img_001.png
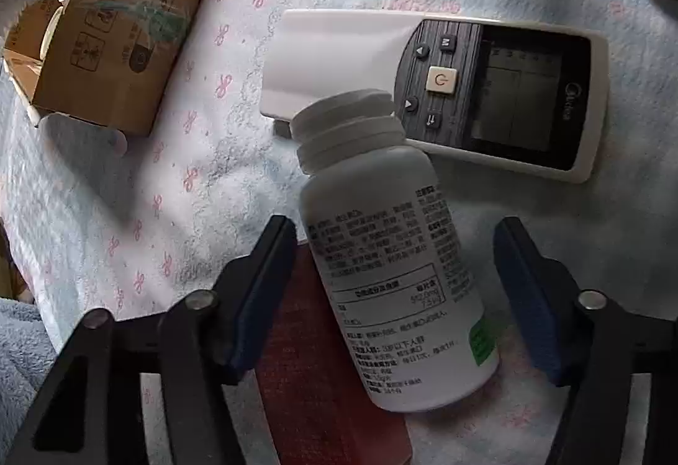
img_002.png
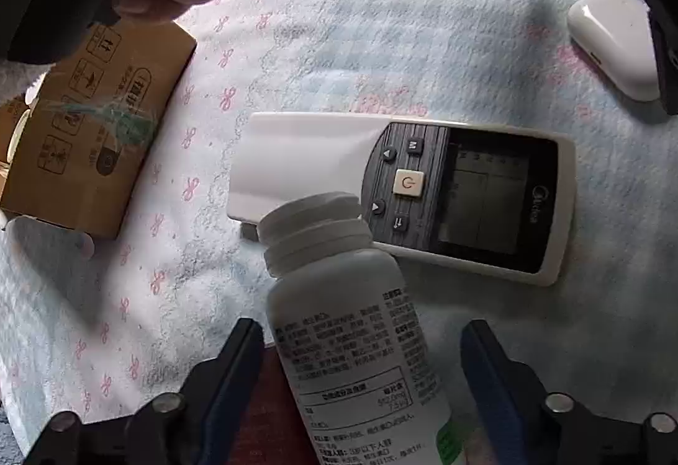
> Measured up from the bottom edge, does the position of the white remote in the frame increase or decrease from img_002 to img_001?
Increase
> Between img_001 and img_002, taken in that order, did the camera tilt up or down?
Up
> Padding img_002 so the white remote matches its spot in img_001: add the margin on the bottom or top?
Bottom
